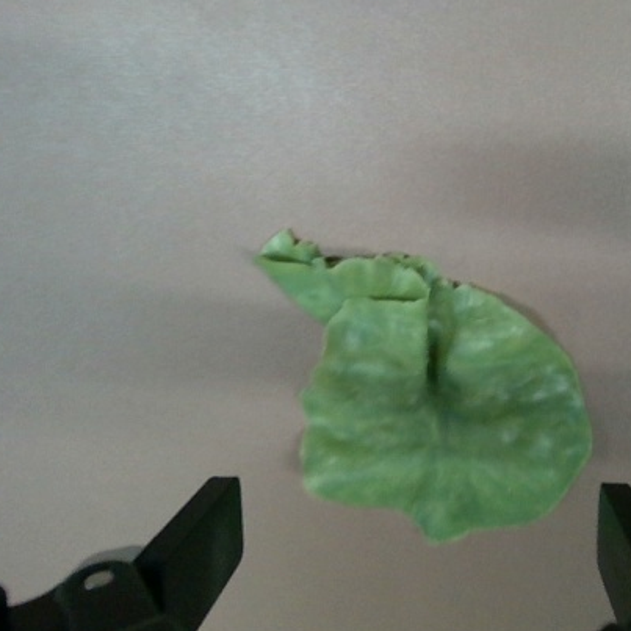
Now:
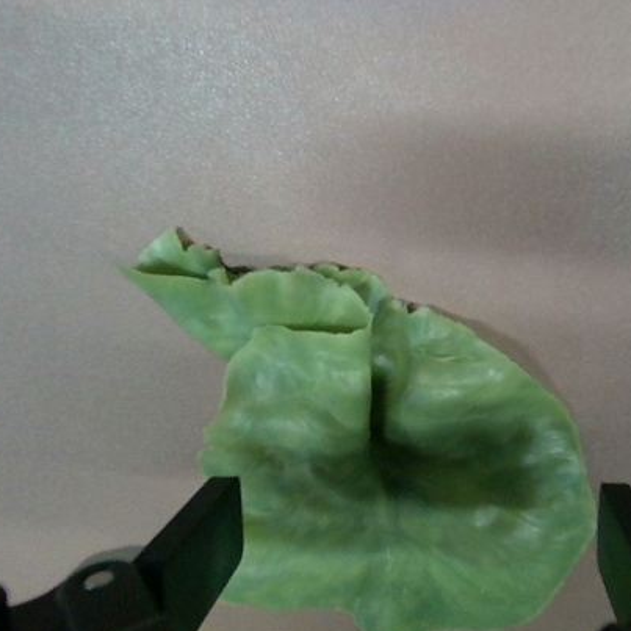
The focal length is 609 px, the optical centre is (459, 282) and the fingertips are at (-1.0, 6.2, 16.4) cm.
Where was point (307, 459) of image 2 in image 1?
[382, 393]
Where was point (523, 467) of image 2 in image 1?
[538, 400]
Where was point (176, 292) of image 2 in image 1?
[289, 274]
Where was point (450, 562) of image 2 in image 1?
[484, 469]
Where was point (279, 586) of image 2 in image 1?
[361, 486]
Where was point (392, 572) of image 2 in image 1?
[442, 479]
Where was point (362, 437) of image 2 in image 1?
[421, 377]
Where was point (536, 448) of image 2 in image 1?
[547, 387]
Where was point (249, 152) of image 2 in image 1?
[340, 172]
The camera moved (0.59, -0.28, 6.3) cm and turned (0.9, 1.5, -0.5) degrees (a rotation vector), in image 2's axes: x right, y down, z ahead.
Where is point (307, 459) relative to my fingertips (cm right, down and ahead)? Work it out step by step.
Same point in image 1: (382, 393)
Lens distortion: small
Without the rotation = (382, 393) rotated by (-0.9, -1.5, 0.5) degrees = (364, 403)
Disparity in x = 364 - 307 = 57 px
Pixels from centre = 364 - 459 = -95 px
Depth = (focal length * move right - pixels from centre * move ahead) / disparity = (609 * 0.59 - (-95) * 6.3) / 57 = (359.31 - (-598.5)) / 57 = 957.81 / 57 = 16.8 cm
Right of the camera = (x - centre x) * depth / focal length = (307 - 459) * 16.8 / 609 = -4.2 cm
Down from the camera = (y - centre y) * depth / focal length = (459 - 282) * 16.8 / 609 = 4.9 cm
From the fingertips = (right, down, depth) - fingertips = (-4.2, 4.9, 16.8) - (-1.0, 6.2, 16.4) = (-3.2, -1.3, 0.4) cm
Between the fingers? maybe
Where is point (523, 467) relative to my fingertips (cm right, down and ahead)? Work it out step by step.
Same point in image 1: (538, 400)
Lens distortion: small
Without the rotation = (538, 400) rotated by (-0.9, -1.5, 0.5) degrees = (521, 410)
Disparity in y = 410 - 467 = -57 px
Pixels from centre = 410 - 282 = 128 px
Depth = (focal length * move down - pixels from centre * move ahead) / disparity = (609 * (-0.28) - 128 * 6.3) / (-57) = (-170.52 - 806.4) / (-57) = -976.92 / (-57) = 17.1 cm
Right of the camera = (x - centre x) * depth / focal length = (523 - 459) * 17.1 / 609 = 1.8 cm
Down from the camera = (y - centre y) * depth / focal length = (467 - 282) * 17.1 / 609 = 5.2 cm
From the fingertips = (right, down, depth) - fingertips = (1.8, 5.2, 17.1) - (-1.0, 6.2, 16.4) = (2.8, -1.0, 0.7) cm
Between the fingers? maybe
